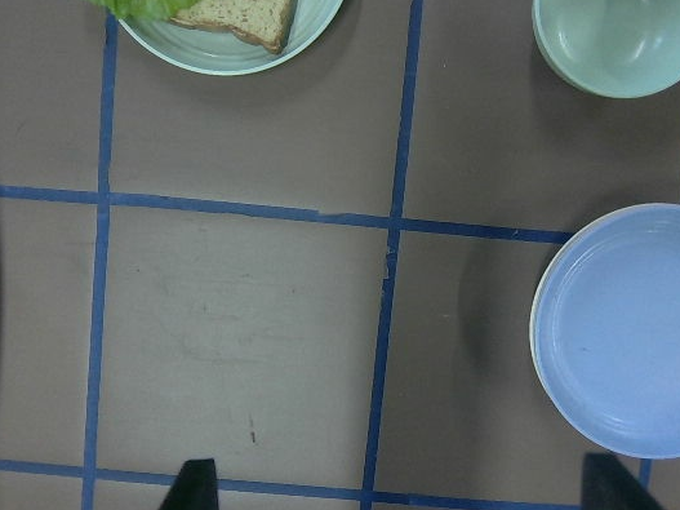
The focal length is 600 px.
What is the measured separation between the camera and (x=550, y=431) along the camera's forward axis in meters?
0.519

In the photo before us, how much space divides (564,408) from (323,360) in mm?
202

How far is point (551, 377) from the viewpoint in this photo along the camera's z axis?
0.491m

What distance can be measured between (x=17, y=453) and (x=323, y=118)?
0.390 meters

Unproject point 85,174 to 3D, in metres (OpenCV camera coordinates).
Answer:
(-0.209, -0.066, 0.496)

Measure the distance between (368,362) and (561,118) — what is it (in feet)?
0.852

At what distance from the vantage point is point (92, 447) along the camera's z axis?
519mm

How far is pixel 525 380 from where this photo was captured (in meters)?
0.514

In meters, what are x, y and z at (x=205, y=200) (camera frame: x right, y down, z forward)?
(-0.111, -0.045, 0.497)

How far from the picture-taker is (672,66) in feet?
1.468

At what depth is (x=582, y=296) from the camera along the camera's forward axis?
496mm

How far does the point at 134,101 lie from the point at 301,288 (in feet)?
0.670

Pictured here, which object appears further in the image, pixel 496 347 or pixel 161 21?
pixel 496 347

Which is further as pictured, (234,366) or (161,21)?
(234,366)

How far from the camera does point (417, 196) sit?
0.497 metres

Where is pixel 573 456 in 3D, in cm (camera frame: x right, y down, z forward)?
(20.5, 17.6, 52.1)

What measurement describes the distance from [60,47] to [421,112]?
11.69 inches

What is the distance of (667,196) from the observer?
498mm

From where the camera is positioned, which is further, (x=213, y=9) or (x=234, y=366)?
(x=234, y=366)

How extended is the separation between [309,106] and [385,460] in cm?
30.8

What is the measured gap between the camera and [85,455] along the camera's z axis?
0.520m
